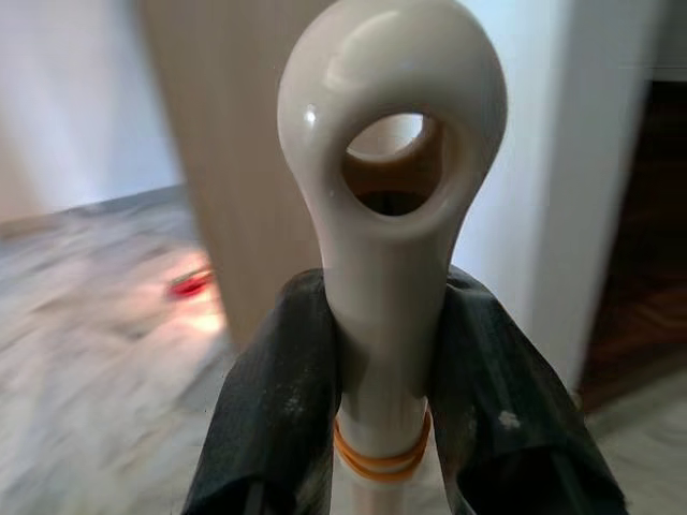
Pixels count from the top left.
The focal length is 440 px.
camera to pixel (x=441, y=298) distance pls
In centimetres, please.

7.4 cm.

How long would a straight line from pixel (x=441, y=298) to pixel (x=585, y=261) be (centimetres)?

74.7 cm.

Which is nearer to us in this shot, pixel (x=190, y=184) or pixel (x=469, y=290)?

Pixel (x=469, y=290).

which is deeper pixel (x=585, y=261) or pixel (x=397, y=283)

Pixel (x=585, y=261).

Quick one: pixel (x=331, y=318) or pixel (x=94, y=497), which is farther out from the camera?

Pixel (x=94, y=497).

